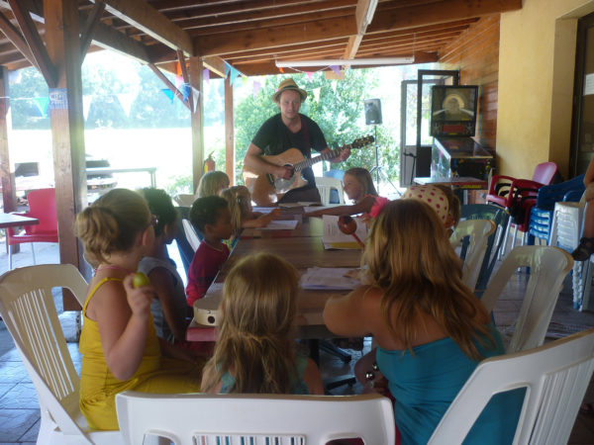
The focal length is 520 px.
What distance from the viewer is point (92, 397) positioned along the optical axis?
1.51m

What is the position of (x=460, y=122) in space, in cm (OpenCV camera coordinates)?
(256, -157, 821)

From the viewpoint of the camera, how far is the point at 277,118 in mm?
4074

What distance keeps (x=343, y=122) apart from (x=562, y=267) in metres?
13.7

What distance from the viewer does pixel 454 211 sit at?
2475mm

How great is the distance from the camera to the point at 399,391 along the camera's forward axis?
134 centimetres

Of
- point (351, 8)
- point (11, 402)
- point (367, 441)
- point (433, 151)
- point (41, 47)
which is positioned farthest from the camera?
point (433, 151)

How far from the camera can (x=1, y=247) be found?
274 inches

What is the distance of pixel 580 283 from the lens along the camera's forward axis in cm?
396

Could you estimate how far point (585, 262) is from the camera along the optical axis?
3836mm

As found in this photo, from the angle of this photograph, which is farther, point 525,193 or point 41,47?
point 525,193

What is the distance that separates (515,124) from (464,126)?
1429 mm

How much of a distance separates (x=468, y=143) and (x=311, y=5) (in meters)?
3.24

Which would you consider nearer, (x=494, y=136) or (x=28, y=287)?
(x=28, y=287)

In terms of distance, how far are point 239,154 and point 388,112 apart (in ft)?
15.2

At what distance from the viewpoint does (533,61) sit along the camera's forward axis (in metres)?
6.15

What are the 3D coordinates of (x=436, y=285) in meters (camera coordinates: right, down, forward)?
(0.34, 0.15, 1.28)

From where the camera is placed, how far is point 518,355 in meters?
0.85

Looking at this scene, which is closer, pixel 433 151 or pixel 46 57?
pixel 46 57

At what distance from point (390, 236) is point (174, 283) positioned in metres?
1.01

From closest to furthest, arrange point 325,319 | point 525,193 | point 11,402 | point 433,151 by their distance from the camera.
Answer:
1. point 325,319
2. point 11,402
3. point 525,193
4. point 433,151

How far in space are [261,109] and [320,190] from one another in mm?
9795

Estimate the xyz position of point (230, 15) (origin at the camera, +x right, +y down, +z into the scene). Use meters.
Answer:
(-0.81, -2.51, 6.36)
